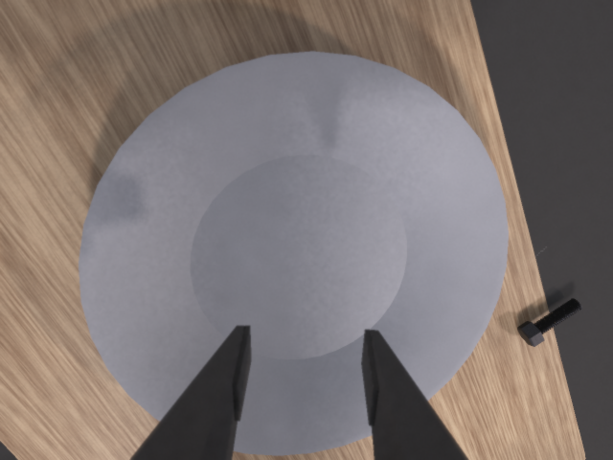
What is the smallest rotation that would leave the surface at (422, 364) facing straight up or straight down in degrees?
28
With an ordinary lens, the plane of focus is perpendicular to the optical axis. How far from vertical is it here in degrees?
68
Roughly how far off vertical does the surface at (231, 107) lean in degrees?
62
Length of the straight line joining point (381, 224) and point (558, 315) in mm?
95
